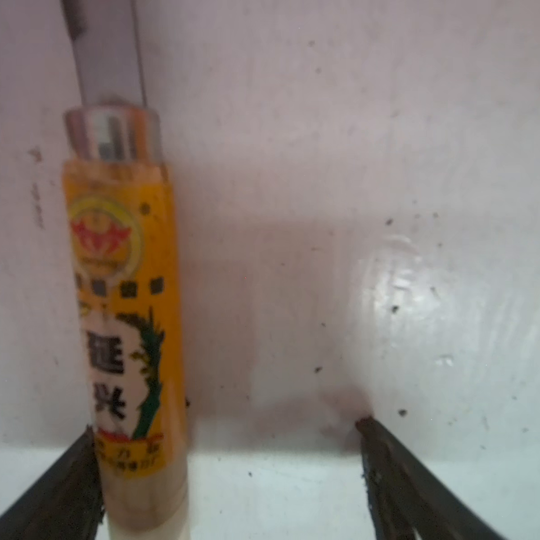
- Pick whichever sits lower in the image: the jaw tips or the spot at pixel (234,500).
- The spot at pixel (234,500).
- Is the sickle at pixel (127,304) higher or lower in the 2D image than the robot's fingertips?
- Higher.
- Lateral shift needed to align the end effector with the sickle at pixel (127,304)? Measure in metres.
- Left 0.022 m.
